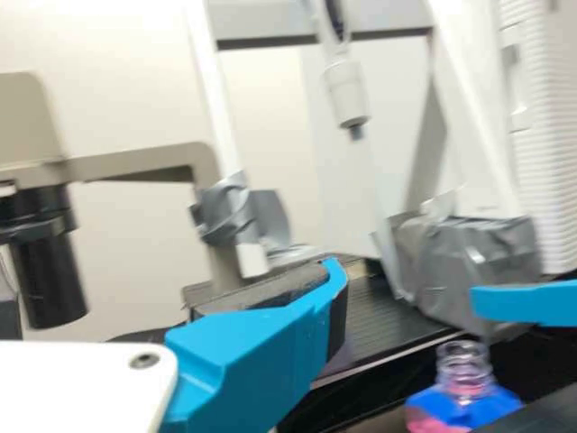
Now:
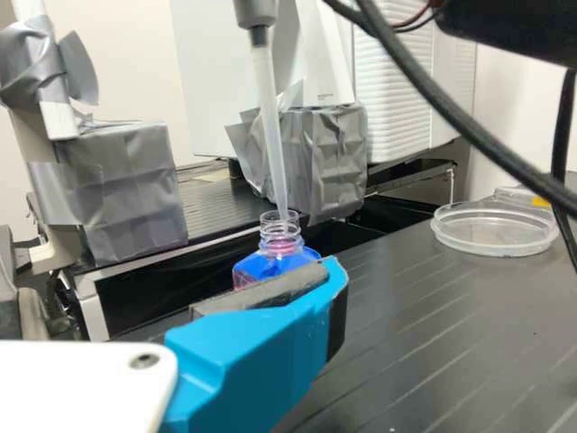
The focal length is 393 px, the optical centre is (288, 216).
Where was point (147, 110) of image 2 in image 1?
hidden
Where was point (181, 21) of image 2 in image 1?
[322, 135]
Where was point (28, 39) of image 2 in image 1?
[230, 192]
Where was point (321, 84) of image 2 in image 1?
[480, 195]
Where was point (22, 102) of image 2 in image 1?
[221, 243]
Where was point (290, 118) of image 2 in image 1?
[450, 232]
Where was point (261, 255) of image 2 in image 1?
[439, 393]
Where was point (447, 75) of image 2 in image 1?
out of view
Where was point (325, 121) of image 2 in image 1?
[492, 237]
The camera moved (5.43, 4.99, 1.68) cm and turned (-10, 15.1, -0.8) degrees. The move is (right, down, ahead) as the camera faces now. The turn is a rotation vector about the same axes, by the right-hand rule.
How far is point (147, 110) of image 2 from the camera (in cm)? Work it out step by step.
Match in image 1: hidden, so can't triangulate
Depth ~ 108.6 cm
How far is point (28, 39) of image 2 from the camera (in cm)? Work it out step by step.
Match in image 1: (230, 192)
Lens distortion: small
With the camera's turn undone = (230, 192) rotated by (10, -15.1, 0.8) degrees = (114, 115)
Parallax in x = 114 - 28 = 86 px
Pixels from centre = 114 - 288 = -174 px
Depth = (focal length * move right - pixels from centre * move ahead) / parallax = (393 * 5.43 - (-174) * 1.68) / 86 = (2133.99 - (-292.32)) / 86 = 2426.31 / 86 = 28.2 cm
